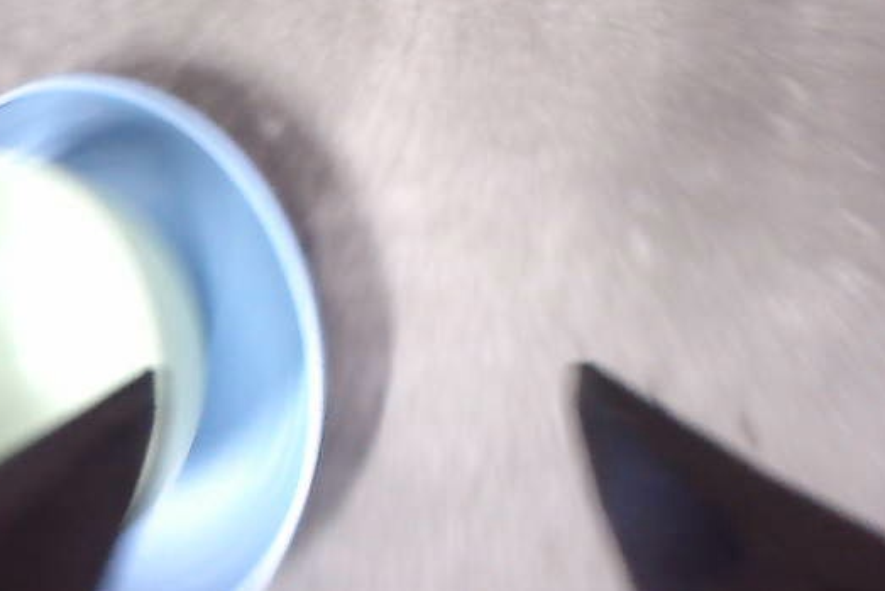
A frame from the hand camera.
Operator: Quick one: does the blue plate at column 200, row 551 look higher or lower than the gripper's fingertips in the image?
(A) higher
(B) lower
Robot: B
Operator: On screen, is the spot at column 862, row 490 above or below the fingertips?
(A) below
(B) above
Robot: A
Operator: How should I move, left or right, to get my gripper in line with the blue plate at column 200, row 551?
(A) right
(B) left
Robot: B
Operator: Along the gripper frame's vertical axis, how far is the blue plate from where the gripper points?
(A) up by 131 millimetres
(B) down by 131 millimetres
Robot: B
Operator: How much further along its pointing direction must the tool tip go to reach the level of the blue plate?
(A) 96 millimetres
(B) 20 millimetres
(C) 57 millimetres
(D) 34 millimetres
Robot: A
